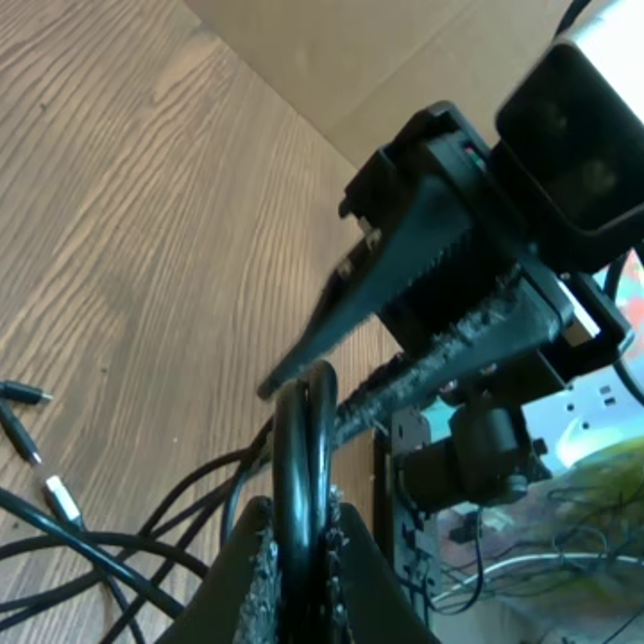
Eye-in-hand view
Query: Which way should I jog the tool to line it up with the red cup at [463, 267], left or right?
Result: This image doesn't seem to have a red cup in it.
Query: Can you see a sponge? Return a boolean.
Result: false
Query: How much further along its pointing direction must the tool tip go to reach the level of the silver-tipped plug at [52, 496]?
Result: 20 cm
